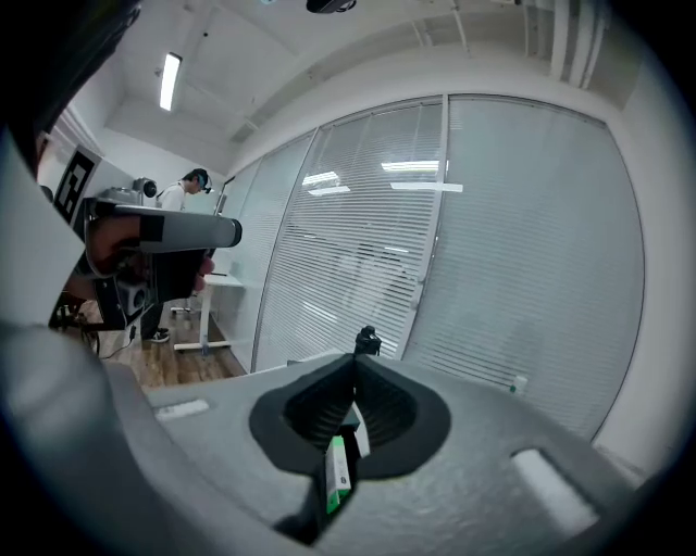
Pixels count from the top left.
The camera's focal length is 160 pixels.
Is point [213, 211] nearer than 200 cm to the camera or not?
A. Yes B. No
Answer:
B.
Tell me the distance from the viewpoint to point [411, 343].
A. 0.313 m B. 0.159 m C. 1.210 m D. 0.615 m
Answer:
D.
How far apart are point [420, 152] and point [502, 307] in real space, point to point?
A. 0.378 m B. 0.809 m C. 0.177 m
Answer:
B.
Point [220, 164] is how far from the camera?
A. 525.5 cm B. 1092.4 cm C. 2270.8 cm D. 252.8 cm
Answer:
D.
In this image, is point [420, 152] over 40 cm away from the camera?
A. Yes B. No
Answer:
A.
